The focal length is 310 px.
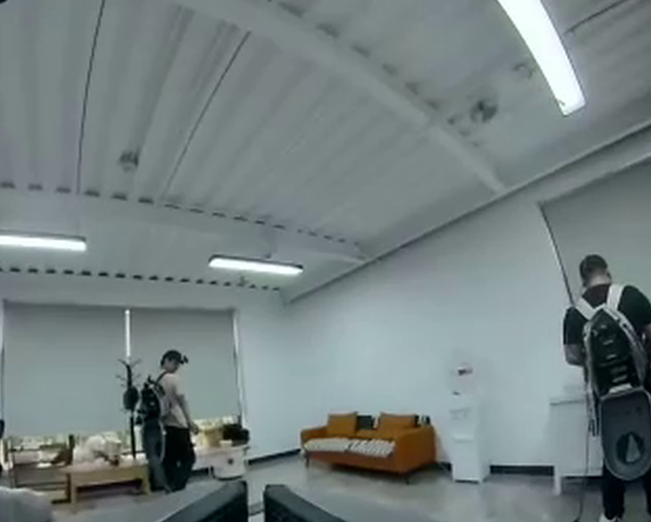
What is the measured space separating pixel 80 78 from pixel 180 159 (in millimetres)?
926

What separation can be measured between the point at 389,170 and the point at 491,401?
8.109ft

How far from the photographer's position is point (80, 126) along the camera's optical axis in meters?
1.66

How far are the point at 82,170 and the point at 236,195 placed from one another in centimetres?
132.3

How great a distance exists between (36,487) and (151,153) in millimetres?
3849

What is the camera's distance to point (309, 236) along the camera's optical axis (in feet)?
12.44

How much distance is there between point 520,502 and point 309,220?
10.727ft

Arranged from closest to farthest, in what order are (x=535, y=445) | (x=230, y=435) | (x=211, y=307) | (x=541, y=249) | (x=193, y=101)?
(x=193, y=101)
(x=535, y=445)
(x=541, y=249)
(x=230, y=435)
(x=211, y=307)

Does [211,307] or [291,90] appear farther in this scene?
[211,307]

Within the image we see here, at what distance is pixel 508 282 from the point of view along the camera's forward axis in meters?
3.13

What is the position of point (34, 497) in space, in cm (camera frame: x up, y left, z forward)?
(-192.0, 240.1, 143.3)

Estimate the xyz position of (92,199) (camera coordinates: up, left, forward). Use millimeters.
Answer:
(611, 1919, 2243)

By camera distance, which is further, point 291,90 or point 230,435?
point 230,435

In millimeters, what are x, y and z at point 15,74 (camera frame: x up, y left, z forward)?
(1163, 1600, 1159)

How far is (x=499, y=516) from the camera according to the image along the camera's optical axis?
68.73 inches

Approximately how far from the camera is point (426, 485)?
2.64m

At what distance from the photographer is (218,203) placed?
286.4 centimetres

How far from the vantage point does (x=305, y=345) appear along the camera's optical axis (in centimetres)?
506.4

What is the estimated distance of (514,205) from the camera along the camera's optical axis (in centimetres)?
322.1

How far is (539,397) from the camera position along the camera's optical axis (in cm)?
262.5

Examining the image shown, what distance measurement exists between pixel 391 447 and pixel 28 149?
415.5cm

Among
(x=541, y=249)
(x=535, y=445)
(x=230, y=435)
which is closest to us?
(x=535, y=445)
